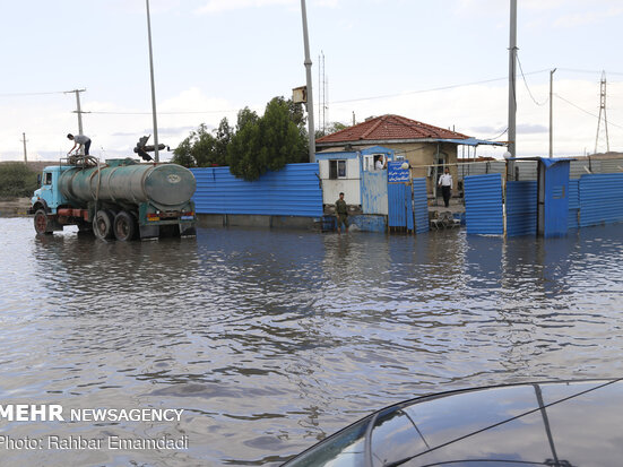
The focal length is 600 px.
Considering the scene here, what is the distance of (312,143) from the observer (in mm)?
23706

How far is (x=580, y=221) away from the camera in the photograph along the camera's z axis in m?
21.5

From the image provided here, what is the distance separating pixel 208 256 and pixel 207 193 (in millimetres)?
13339

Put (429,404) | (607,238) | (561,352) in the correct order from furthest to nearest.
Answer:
1. (607,238)
2. (561,352)
3. (429,404)

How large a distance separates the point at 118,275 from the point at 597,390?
486 inches

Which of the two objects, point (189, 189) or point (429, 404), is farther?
point (189, 189)

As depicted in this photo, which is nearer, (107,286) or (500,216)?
(107,286)

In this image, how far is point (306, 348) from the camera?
279 inches

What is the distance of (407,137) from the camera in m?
30.7

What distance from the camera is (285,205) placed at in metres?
25.7

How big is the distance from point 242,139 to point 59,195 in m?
7.88

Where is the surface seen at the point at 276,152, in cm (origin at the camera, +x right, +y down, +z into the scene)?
(-151, -351, 2605)

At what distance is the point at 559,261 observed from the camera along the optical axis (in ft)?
43.5

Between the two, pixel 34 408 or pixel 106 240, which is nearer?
pixel 34 408

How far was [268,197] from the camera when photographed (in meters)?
26.5

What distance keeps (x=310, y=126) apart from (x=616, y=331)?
17.4 metres

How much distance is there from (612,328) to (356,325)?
10.5 ft

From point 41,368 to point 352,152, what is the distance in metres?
17.5

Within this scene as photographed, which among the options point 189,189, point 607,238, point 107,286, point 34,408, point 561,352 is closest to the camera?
point 34,408

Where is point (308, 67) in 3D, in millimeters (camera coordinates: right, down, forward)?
(-130, -6425, 23334)

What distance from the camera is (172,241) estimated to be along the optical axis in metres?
21.4

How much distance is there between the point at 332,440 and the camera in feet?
7.71

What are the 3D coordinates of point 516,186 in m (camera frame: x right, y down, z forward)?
(6.49, -1.51, 19.03)
